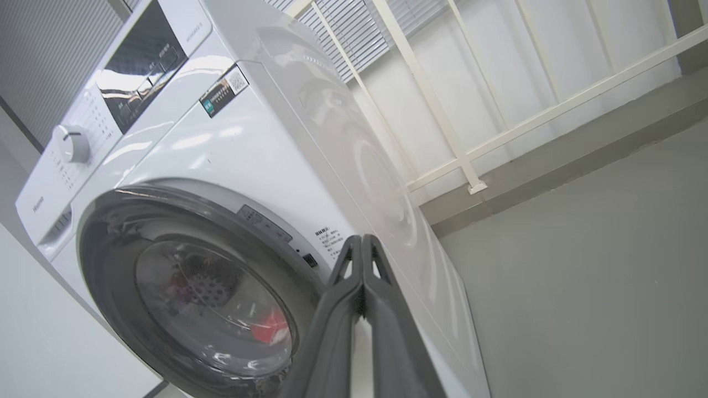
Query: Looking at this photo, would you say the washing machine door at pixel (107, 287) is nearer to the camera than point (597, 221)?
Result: yep
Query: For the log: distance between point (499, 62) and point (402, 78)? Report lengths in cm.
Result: about 38.6 cm
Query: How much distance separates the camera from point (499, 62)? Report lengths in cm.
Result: about 104.2 cm
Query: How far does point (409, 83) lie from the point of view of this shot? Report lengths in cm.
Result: about 118.2 cm
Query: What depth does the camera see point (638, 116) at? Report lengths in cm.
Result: about 91.0 cm
